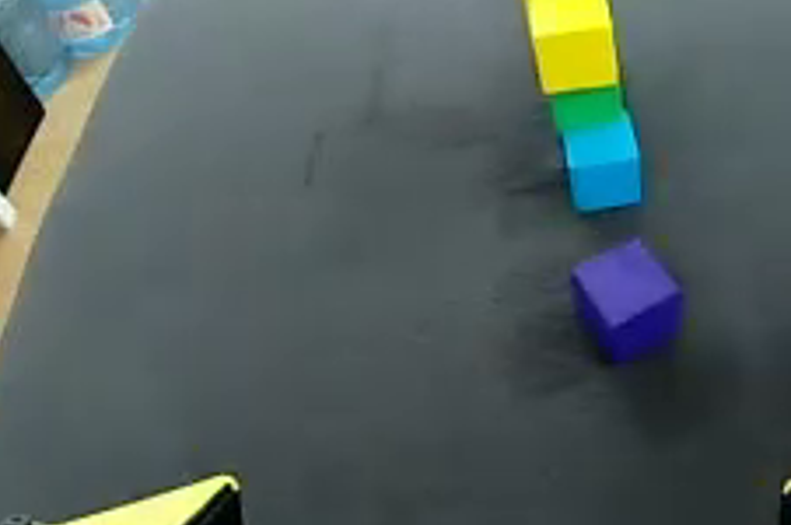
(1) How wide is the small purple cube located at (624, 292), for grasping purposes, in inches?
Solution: Probably around 1.4 in.
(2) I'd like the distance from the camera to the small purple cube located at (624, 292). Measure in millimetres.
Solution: The small purple cube located at (624, 292) sits about 268 mm away.
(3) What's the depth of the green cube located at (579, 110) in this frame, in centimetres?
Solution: Maybe 31.0 cm.
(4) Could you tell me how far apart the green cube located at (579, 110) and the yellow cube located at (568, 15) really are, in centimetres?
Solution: They're about 4.7 cm apart.
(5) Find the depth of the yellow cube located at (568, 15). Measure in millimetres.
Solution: It's about 277 mm away.
